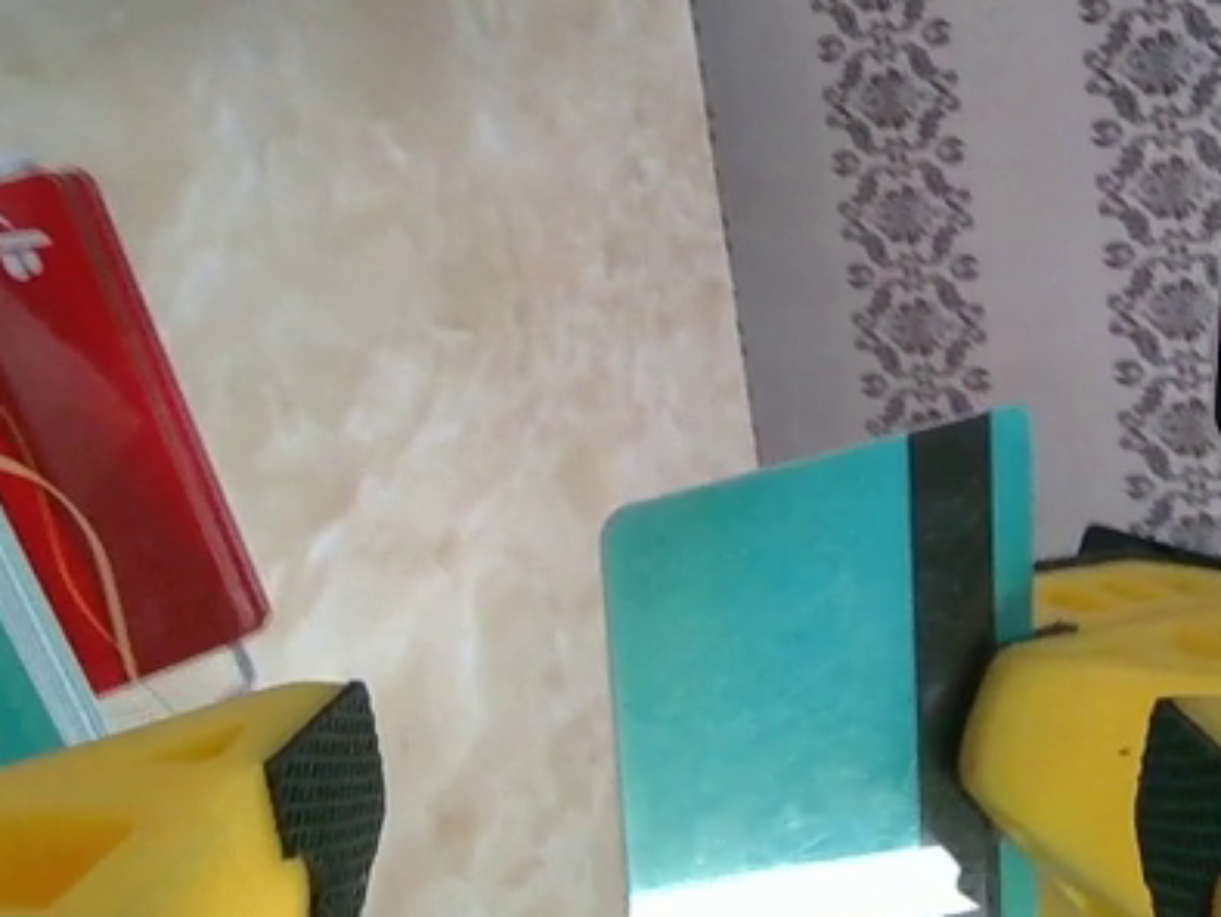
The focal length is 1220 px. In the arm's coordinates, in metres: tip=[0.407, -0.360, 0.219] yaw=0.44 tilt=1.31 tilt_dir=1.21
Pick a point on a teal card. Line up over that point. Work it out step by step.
Teal card: pixel (773, 729)
Where the gripper would land: left of the image
Offset right in the image ≈ 0.025 m
Offset up in the image ≈ 0.001 m
Image right, in the arm's axes = (cos(yaw), sin(yaw)) = (cos(0.44), sin(0.44)) = (0.905, 0.426)
Image up, in the arm's axes = (-sin(yaw), cos(yaw)) = (-0.426, 0.905)
Move = offset right × image right + offset up × image up = 0.025 × (0.905, 0.426) + 0.001 × (-0.426, 0.905) = (0.022, 0.012) m
New position = tip + move = (0.407, -0.360) + (0.022, 0.012) = (0.429, -0.348) m
Length of the move = √(0.022² + 0.012²) = 0.025 m
Lined up before the move (within 0.02 m)? 0.025 ≥ 0.02, so no
